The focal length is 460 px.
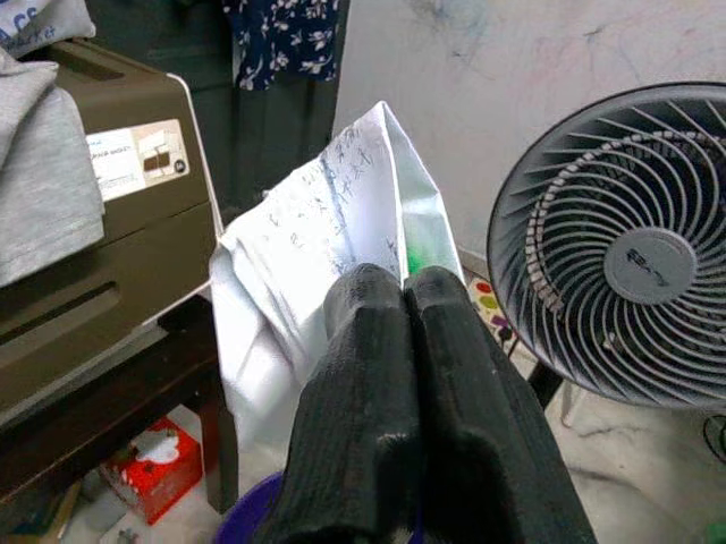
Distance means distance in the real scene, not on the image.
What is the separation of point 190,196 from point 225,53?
2.366ft

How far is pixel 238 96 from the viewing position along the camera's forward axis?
1.103 meters

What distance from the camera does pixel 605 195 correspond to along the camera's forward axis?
36.6 centimetres

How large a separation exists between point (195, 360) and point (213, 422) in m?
0.194

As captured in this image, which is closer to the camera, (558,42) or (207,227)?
(207,227)

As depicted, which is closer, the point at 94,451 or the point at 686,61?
the point at 94,451

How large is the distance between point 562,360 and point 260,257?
0.379 m

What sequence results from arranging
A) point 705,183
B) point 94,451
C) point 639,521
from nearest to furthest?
point 705,183 → point 94,451 → point 639,521

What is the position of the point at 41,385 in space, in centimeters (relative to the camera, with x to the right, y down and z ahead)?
(-24.4, 9.1, 34.5)

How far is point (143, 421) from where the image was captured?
483 mm

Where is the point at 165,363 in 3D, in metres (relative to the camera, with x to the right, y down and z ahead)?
(-0.219, 0.108, 0.506)

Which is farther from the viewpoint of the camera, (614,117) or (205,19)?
(205,19)

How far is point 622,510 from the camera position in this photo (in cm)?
91.7

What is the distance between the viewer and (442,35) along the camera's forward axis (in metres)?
1.232

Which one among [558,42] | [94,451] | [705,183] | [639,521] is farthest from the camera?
[558,42]

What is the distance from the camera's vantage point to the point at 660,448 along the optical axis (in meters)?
1.063

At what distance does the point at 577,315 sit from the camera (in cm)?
40.4

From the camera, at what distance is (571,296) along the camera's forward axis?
405 millimetres

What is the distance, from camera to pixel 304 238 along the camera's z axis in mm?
128

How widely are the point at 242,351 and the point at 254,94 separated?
114.5 centimetres

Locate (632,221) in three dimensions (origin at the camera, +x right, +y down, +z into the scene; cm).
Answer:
(21.5, -3.6, 36.0)

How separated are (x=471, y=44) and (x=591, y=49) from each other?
29.5 cm

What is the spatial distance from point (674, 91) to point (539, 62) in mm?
941
